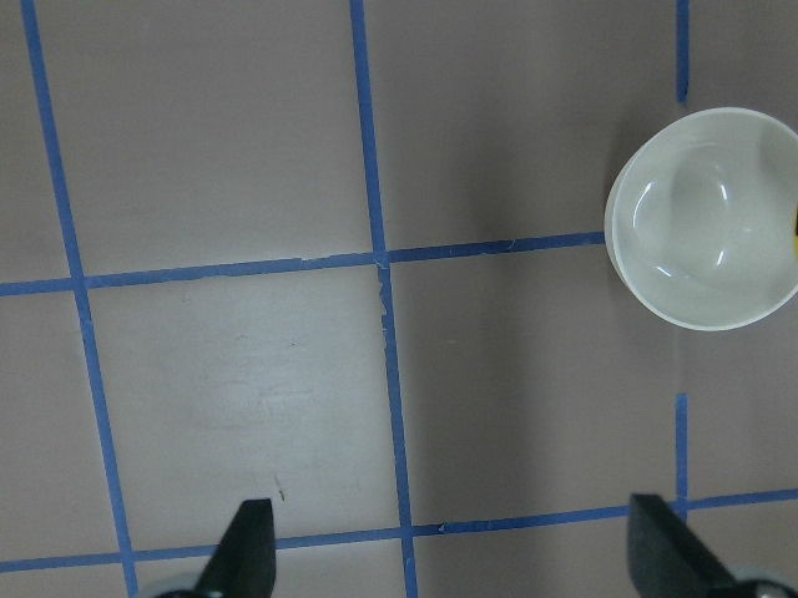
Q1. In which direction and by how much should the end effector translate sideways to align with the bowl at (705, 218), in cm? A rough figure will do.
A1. Right 23 centimeters.

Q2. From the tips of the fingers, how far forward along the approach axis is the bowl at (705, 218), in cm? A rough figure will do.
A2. 31 centimeters.

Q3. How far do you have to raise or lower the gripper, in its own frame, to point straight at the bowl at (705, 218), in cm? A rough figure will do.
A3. Up 9 centimeters.

